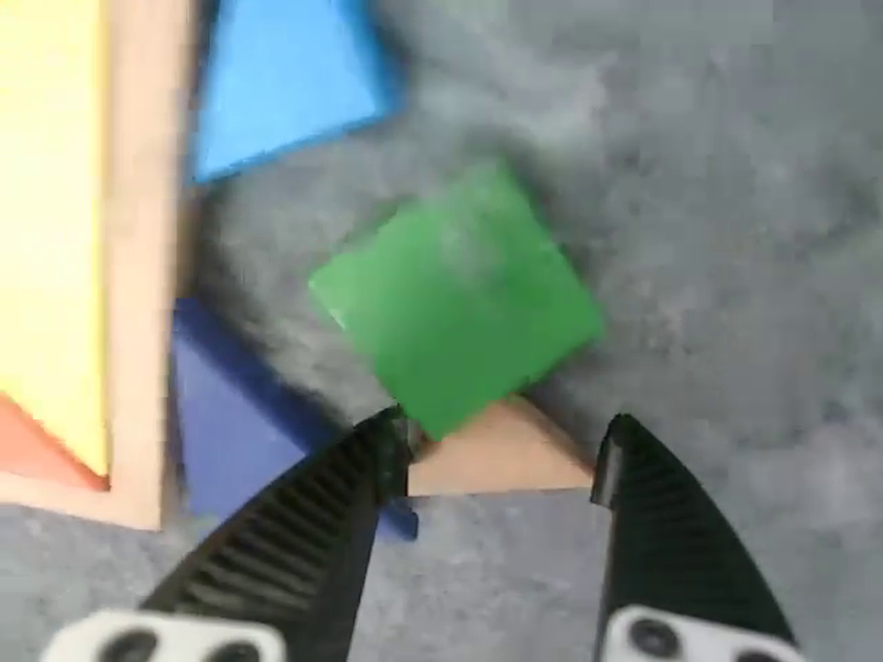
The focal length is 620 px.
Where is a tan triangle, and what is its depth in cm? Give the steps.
Pixel: (497, 466)
Edges: (423, 449), (573, 442)
Apparent size = sqrt((573 - 423)**2 + (449 - 442)**2) = 150 px
Physical size ~ 2.8 cm
Depth = focal length * physical size / apparent size = 620 * 2.8 / 150 = 11.6 cm
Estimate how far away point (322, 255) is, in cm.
10.7
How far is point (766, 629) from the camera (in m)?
0.08
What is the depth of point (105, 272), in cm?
10.1
